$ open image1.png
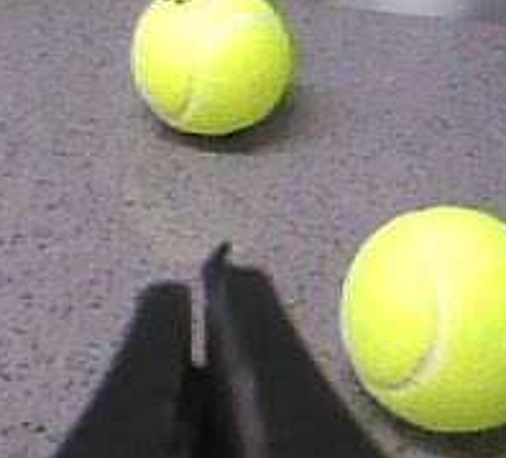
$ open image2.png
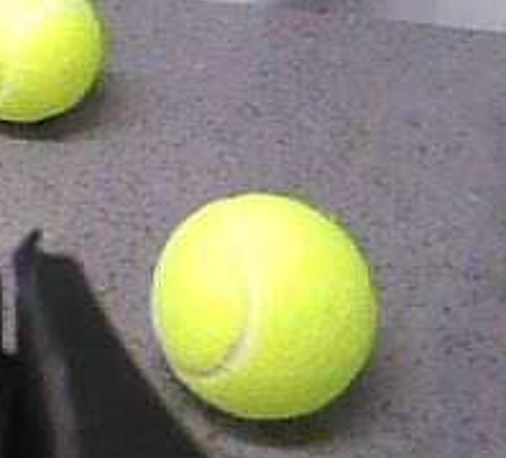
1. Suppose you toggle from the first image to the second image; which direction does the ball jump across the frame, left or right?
Left.
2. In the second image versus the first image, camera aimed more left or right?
Right.
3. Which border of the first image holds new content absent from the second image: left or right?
Left.
